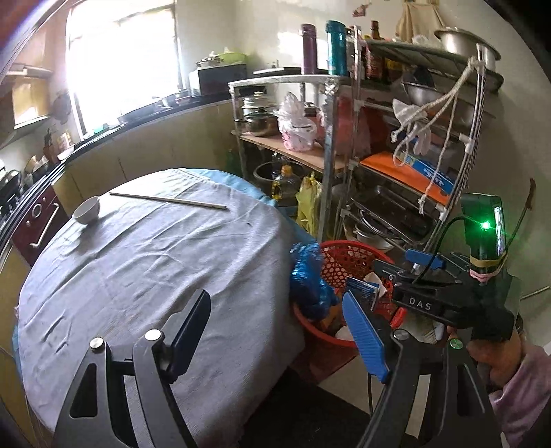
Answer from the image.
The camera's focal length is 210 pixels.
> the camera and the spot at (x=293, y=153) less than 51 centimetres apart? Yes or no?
No.
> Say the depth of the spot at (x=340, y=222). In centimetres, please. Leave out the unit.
74.6
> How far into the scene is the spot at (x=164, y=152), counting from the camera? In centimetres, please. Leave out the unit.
135.4
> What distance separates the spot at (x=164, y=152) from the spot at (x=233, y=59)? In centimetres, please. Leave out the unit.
100.1
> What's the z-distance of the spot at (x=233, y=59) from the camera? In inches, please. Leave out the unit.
51.7
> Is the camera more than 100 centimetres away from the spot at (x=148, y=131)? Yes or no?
Yes.
